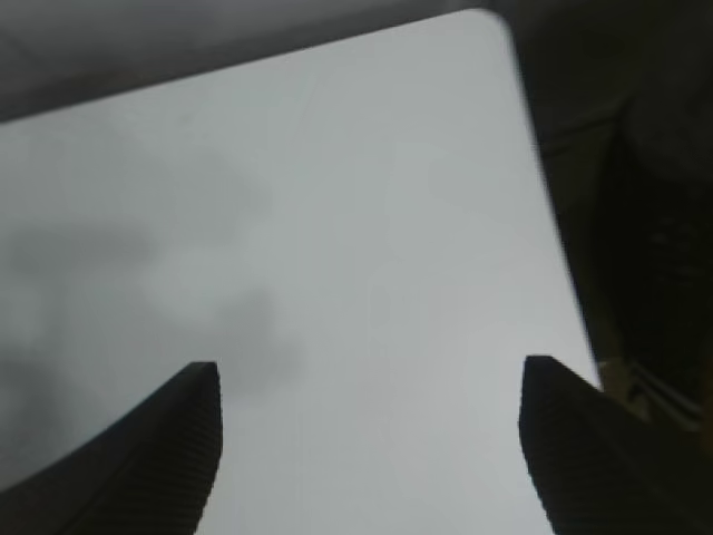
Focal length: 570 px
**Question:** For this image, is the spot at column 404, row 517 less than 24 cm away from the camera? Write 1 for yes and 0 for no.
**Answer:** 0

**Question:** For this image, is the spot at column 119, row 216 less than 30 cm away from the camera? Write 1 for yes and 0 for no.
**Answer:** 0

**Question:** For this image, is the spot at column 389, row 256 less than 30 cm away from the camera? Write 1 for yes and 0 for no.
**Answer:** 0

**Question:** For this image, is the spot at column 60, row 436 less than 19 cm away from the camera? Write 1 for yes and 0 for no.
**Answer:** 0

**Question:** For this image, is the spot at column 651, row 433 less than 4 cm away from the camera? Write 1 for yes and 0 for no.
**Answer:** 0

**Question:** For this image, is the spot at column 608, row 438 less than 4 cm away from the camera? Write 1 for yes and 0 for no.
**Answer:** 0

